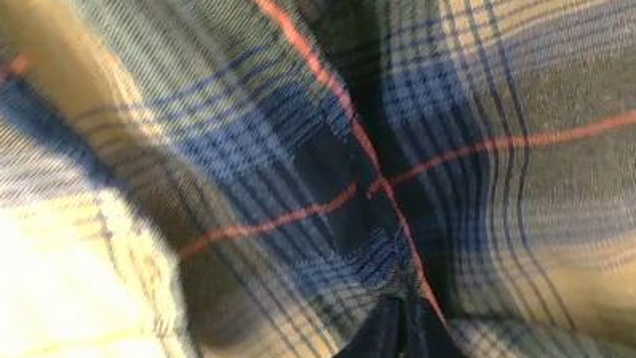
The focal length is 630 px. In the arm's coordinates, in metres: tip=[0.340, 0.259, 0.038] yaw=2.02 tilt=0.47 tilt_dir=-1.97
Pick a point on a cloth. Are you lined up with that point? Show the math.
Cloth: pixel (579, 93)
Where the gripper would land: (418, 285)
Offset right in the picture ≈ 0.033 m
Offset up in the picture ≈ 0.051 m
Picture right, in the arm's axes = (cos(yaw), sin(yaw)) = (cos(2.02), sin(2.02)) = (-0.434, 0.901)
Picture up, in the arm's axes = (-sin(yaw), cos(yaw)) = (-0.901, -0.434)
Move = offset right × picture right + offset up × picture up = 0.033 × (-0.434, 0.901) + 0.051 × (-0.901, -0.434) = (-0.060, 0.008) m
Goal = tip + move = (0.340, 0.259) + (-0.060, 0.008) = (0.280, 0.267) m
Distance to move = √((-0.060)² + 0.008²) = 0.061 m
Lined up (within 0.02 m)? 0.061 ≥ 0.02, so no
